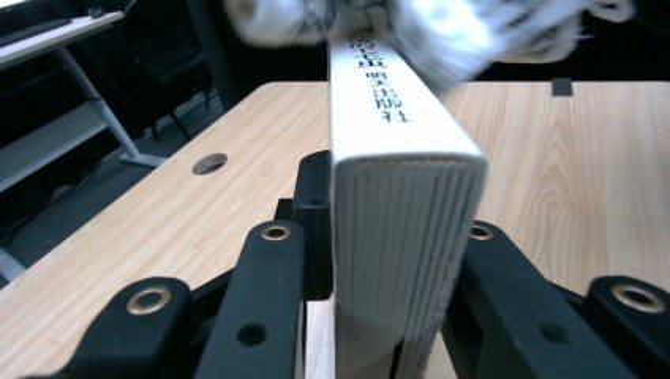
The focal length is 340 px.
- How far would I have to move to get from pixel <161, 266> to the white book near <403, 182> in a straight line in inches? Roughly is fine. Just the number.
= 13
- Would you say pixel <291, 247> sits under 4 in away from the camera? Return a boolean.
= True
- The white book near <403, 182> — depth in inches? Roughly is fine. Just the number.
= 2
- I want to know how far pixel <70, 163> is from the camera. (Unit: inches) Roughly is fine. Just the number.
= 71
